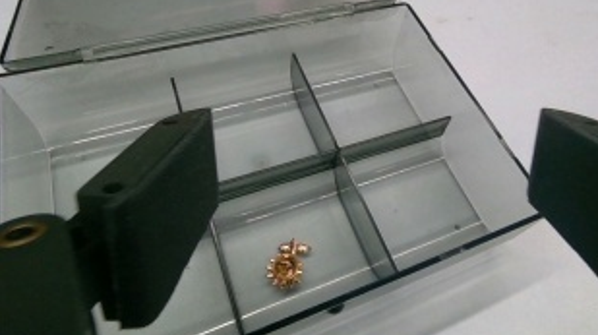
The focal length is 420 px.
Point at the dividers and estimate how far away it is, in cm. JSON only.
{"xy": [362, 217], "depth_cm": 17.7}
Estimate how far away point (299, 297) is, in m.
0.171
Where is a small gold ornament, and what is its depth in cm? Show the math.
Location: (287, 264)
Edges: (280, 287), (293, 238)
Size in the image = sqrt((293 - 280)^2 + (287 - 238)^2) = 51 px
True size ≈ 2.1 cm
Depth = focal length * true size / size in the image = 420 * 2.1 / 51 = 17.3 cm
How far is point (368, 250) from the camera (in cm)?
18.0
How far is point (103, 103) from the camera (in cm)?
19.7
